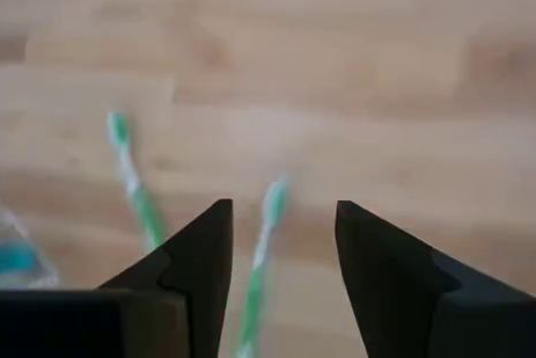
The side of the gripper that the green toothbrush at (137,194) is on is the left.
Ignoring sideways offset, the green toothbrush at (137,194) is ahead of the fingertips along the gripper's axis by 17.4 centimeters.
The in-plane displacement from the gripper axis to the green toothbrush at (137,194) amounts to 10.1 centimeters to the left and 8.2 centimeters down.
